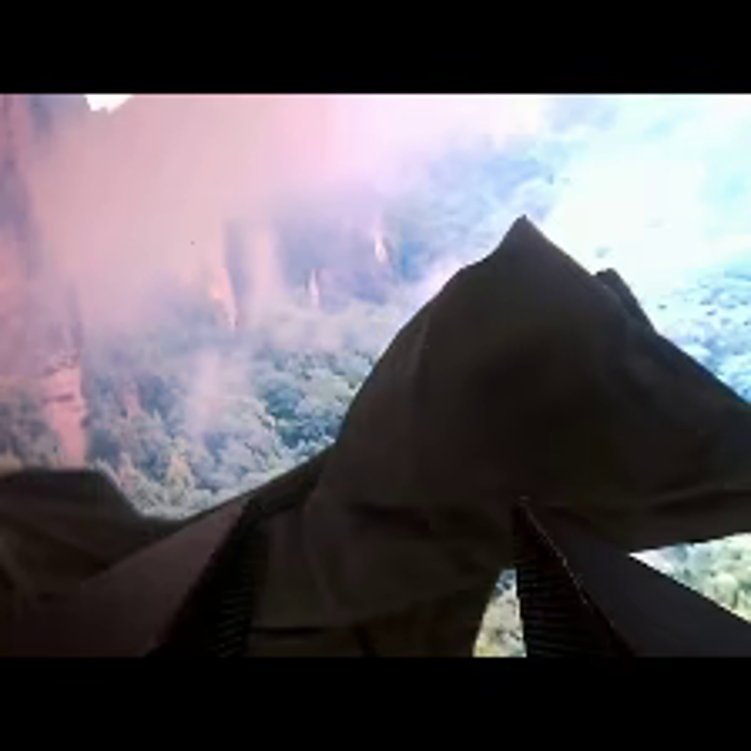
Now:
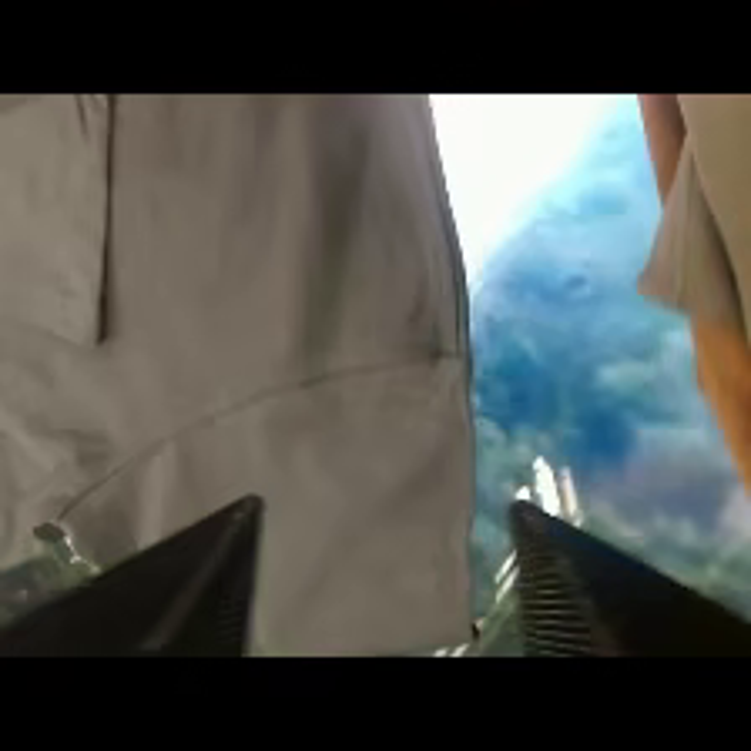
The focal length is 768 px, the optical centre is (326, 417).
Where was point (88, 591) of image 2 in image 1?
on the gripper
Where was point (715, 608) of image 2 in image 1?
on the gripper
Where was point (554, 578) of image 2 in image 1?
on the gripper
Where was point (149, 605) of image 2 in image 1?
on the gripper
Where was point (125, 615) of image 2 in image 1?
on the gripper
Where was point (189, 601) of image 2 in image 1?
on the gripper
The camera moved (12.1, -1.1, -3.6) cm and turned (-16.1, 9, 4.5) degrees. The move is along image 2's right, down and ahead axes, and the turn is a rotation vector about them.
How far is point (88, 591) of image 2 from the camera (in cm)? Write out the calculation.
In image 1: it moves with the camera, so can't triangulate
Estimated depth ≈ 12.2 cm
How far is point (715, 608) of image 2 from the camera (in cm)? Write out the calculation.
In image 1: it moves with the camera, so can't triangulate
Estimated depth ≈ 11.9 cm
